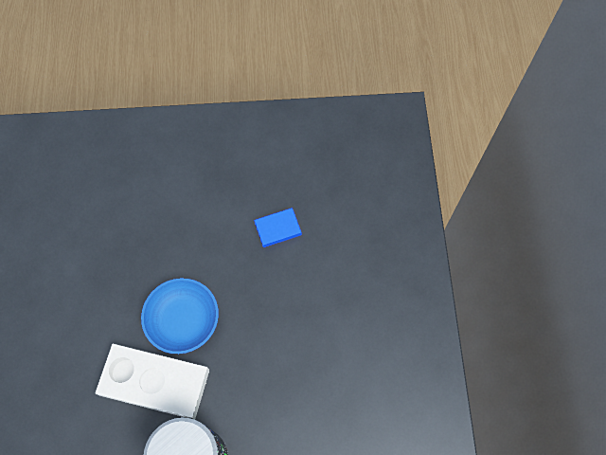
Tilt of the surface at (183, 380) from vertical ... 90°
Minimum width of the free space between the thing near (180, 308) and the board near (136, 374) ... 0.6 centimetres
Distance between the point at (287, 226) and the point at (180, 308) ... 16.9 centimetres
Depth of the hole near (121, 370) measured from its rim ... 1.8 centimetres
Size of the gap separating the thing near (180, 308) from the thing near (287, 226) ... 8.9 centimetres
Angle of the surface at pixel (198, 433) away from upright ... 88°
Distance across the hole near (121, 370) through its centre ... 3.0 centimetres
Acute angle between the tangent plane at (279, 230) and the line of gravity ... 90°
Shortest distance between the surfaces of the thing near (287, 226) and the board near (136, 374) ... 16.7 centimetres
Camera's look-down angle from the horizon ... 68°
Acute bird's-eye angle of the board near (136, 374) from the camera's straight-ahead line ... 75°
